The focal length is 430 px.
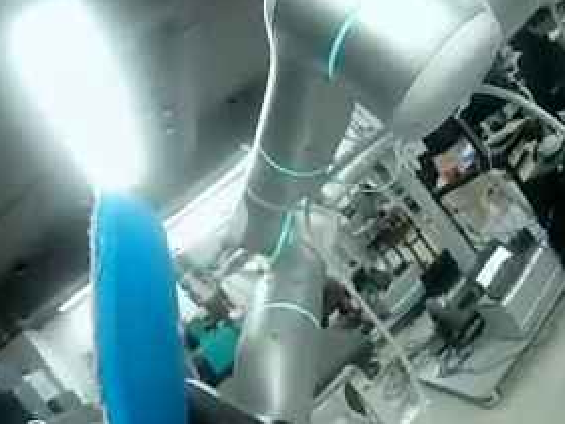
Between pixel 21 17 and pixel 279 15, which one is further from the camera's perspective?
pixel 21 17

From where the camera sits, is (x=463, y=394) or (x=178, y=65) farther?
(x=178, y=65)

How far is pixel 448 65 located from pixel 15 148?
2.784 m

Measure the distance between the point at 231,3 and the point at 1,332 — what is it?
4.052 m

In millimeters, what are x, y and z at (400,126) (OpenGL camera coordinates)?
(102, 70, -346)

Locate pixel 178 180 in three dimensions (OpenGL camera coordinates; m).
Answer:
(-1.062, 0.325, -4.303)

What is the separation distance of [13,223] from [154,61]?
5.571ft

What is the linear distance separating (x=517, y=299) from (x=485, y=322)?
1.099ft

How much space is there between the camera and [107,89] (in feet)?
8.149

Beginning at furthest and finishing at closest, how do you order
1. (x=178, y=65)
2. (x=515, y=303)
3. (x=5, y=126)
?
1. (x=178, y=65)
2. (x=5, y=126)
3. (x=515, y=303)

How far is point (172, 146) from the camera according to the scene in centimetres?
374.7

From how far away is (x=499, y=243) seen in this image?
1761mm

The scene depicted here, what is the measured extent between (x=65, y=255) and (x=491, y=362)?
12.397 ft

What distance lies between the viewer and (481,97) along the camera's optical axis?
6.251ft

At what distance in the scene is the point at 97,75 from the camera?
2.329 meters

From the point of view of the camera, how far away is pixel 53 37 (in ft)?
6.199

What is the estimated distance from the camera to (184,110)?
342.3cm

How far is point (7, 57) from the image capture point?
181.9 cm

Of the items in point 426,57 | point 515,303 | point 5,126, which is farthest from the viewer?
point 5,126

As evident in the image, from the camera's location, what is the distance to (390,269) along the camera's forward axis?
349.3cm

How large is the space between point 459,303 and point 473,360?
1.009ft

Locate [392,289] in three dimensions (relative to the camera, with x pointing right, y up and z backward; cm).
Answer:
(84.7, -56.1, -311.4)

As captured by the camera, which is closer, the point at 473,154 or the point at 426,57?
the point at 426,57
